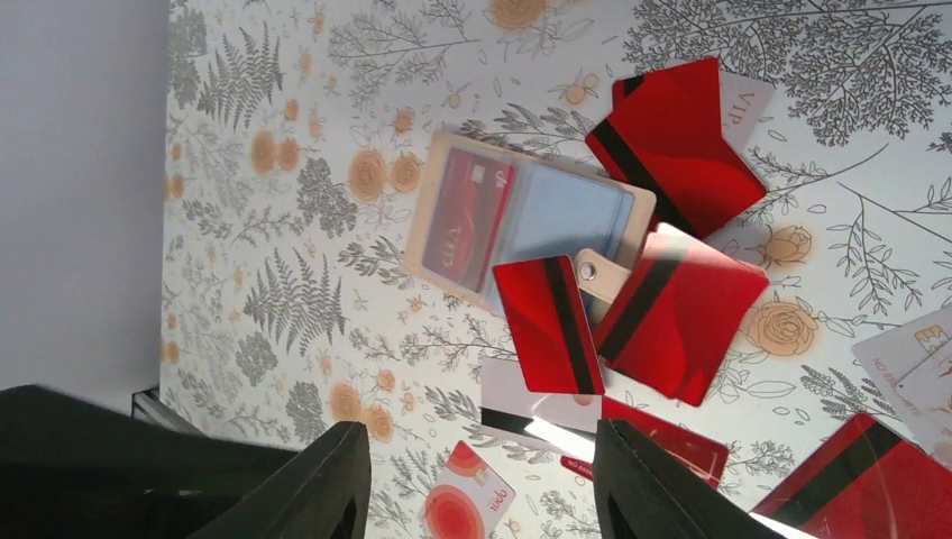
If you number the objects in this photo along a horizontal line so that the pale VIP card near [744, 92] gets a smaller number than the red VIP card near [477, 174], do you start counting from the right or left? Right
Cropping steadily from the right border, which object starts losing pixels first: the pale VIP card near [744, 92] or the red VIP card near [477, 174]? The pale VIP card
